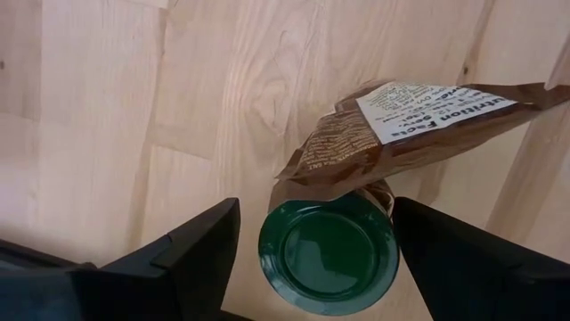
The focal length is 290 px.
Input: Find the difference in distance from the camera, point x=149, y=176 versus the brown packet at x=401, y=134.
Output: 12.6 centimetres
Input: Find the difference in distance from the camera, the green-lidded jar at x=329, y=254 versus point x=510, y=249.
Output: 2.0 centimetres
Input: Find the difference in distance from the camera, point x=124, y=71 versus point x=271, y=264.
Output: 10.5 centimetres
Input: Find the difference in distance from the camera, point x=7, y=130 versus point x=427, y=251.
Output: 13.6 centimetres
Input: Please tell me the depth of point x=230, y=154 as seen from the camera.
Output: 19.7 centimetres
